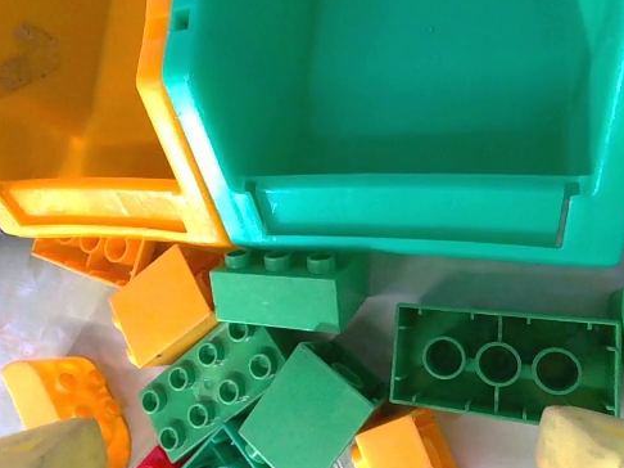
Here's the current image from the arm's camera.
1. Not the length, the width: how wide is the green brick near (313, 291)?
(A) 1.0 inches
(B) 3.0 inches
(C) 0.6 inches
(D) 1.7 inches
A
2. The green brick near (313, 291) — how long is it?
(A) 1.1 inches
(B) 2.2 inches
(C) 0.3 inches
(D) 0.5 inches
B
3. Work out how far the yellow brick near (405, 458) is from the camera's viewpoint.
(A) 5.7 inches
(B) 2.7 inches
A
